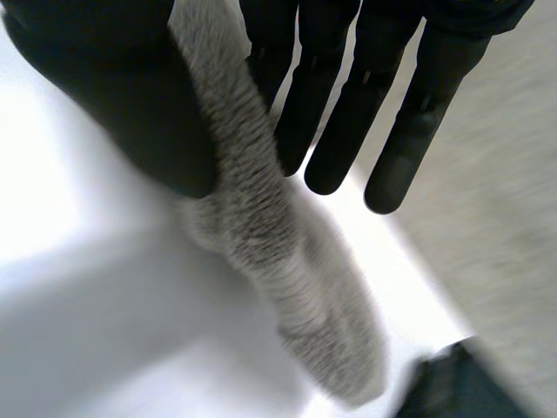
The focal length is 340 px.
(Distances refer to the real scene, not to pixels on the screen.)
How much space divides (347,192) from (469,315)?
293 millimetres

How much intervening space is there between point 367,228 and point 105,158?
1.281 feet

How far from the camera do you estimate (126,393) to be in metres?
0.171

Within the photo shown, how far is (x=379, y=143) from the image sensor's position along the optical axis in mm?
608

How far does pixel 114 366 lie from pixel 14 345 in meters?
0.045

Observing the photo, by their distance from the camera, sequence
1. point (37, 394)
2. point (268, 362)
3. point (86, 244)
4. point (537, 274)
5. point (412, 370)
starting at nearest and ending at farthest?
point (37, 394) → point (86, 244) → point (268, 362) → point (412, 370) → point (537, 274)

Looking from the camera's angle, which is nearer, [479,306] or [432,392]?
[432,392]

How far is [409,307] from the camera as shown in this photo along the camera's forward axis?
466mm

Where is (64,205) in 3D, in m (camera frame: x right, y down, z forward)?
(-0.127, -0.001, 0.205)

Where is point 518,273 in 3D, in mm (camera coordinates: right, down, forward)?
(375, 105, 525)

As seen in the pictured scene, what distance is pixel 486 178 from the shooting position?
0.528 m

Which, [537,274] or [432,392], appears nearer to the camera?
[432,392]

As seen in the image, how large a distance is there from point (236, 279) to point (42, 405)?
0.142m

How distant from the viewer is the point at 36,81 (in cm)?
24.2

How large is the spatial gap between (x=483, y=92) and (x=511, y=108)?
45 millimetres

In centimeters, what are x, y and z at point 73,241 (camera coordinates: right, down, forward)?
(-11.6, 2.0, 19.6)

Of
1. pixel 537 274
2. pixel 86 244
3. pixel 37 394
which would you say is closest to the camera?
pixel 37 394

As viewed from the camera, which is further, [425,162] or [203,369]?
[425,162]

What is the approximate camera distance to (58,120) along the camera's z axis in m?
0.236

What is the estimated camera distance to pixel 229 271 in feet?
0.872

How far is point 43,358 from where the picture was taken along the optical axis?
0.513ft

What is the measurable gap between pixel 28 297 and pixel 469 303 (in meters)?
0.610

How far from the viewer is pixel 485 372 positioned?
12.61 inches
